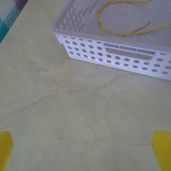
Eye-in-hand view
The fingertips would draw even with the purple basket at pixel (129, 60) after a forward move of 6 inches.
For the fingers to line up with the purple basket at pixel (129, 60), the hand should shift 3 inches to the right.
